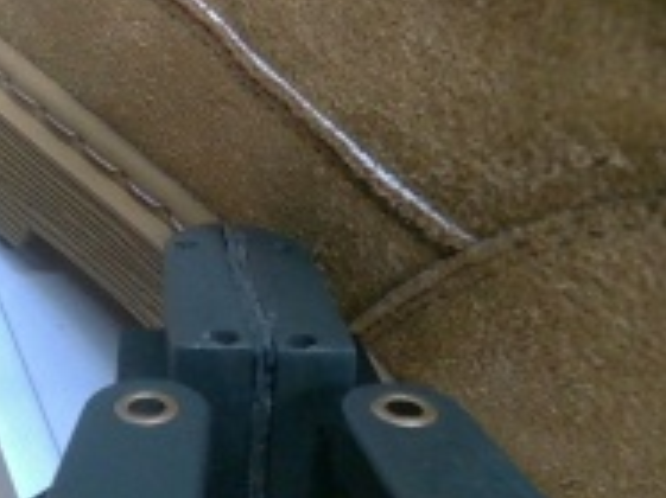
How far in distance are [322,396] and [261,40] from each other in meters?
0.059

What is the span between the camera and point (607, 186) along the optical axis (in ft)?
0.340

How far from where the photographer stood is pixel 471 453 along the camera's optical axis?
0.242ft

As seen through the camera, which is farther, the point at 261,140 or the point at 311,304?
the point at 261,140

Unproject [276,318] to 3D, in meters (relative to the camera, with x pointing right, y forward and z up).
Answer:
(-0.007, 0.091, -0.008)

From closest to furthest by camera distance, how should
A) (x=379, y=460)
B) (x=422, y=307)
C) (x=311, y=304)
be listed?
(x=379, y=460) < (x=311, y=304) < (x=422, y=307)

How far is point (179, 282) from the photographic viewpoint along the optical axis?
0.318ft

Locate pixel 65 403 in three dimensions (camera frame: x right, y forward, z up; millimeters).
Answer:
(-46, 127, -27)

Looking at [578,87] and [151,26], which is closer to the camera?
[578,87]

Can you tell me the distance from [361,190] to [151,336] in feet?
0.128

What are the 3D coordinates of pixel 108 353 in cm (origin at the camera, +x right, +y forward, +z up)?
(-4.2, 13.8, -1.9)

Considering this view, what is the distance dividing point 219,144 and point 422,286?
0.040 metres

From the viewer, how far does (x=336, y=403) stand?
0.286 ft

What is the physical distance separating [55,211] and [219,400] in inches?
2.70

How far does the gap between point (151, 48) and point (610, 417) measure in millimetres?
88

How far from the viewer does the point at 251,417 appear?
86 mm

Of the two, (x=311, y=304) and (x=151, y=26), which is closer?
(x=311, y=304)

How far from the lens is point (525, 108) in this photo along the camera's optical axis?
4.20 inches

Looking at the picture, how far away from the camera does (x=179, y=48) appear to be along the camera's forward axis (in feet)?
0.408

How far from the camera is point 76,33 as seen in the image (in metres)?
0.131

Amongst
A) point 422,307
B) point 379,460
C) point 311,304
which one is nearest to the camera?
point 379,460

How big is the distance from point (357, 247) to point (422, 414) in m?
0.042

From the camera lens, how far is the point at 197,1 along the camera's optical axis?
0.400 feet
